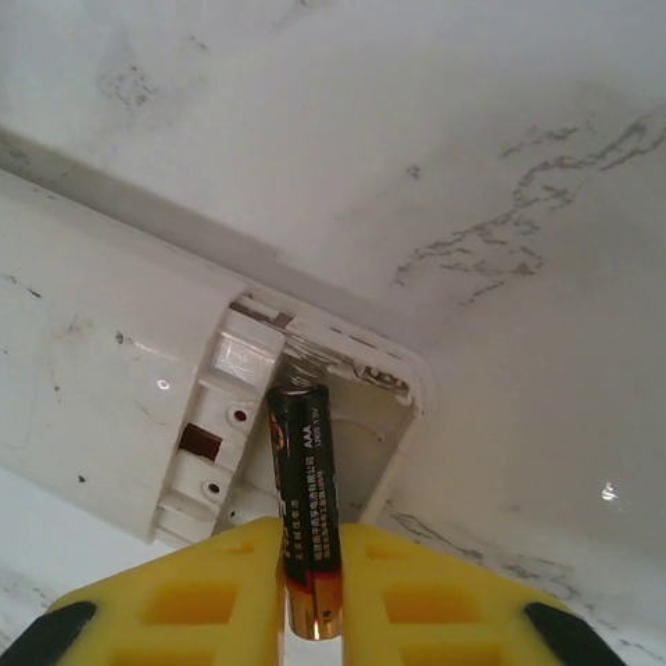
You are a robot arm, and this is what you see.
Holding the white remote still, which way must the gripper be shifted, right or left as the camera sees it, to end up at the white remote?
left

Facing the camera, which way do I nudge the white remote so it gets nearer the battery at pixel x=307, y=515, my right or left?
left

